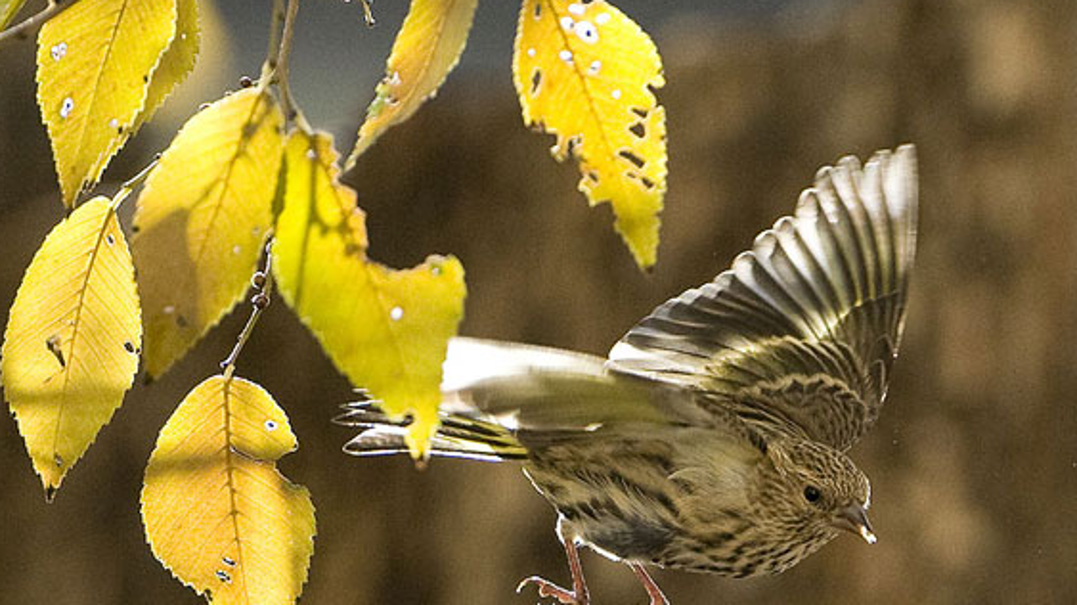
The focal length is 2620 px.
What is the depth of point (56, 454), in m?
0.518
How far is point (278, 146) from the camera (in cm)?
48.8
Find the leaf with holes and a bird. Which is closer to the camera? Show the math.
Leaf with holes: at (364, 293), depth ≈ 47.9 cm
Bird: at (701, 408), depth ≈ 60.3 cm
Depths: 47.9 < 60.3
Closer: leaf with holes
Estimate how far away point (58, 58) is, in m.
0.527
